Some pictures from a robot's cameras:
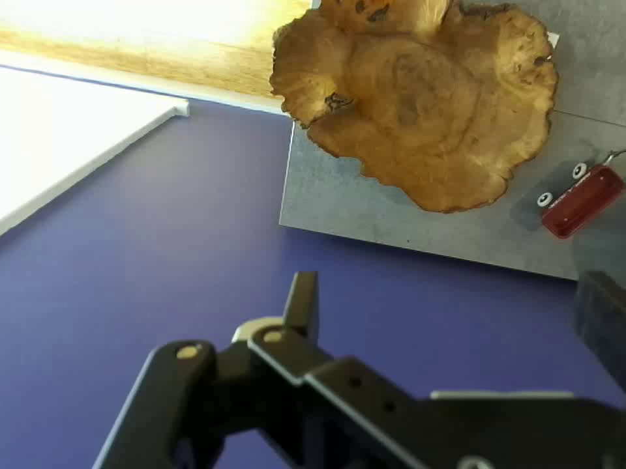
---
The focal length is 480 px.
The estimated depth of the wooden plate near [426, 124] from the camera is 22.1 inches.
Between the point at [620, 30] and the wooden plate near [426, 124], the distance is 9.2 inches.
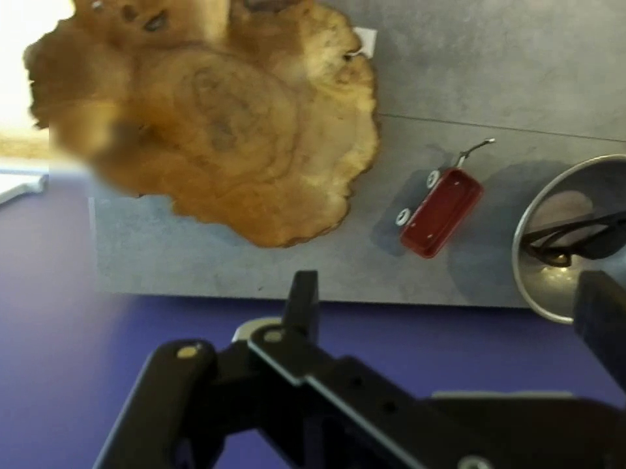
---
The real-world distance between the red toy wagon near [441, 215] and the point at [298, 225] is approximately 6.3 inches.
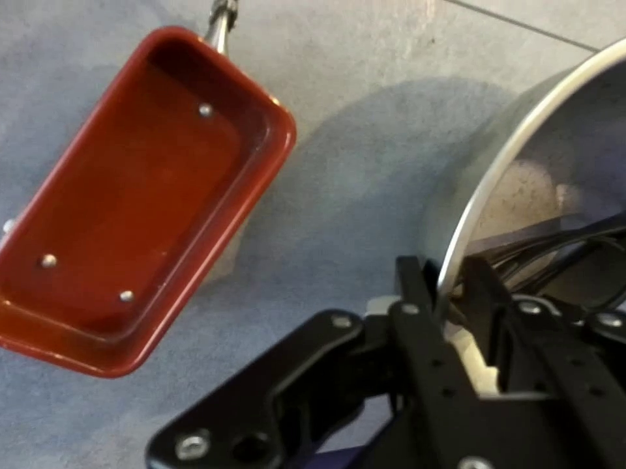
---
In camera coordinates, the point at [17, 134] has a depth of 6.5 inches.
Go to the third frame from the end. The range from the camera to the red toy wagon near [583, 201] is 22.1 inches.
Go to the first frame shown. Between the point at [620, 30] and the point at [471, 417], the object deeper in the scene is the point at [620, 30].
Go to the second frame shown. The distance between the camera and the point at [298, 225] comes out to 19.9 inches.
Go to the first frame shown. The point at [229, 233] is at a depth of 27.9 inches.
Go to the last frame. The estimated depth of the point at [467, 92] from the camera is 8.5 inches.
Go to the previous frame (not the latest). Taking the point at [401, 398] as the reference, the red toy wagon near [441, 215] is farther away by 17.1 inches.
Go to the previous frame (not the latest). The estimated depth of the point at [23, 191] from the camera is 39.2 inches.
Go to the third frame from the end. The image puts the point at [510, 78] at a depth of 19.9 inches.
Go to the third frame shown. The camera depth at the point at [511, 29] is 8.4 inches.
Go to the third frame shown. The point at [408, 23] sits 7.8 inches from the camera.
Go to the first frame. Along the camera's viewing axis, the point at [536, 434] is 3.3 inches out.
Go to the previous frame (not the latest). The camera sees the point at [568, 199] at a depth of 21.4 inches.
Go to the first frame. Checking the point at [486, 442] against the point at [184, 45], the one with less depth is the point at [486, 442].
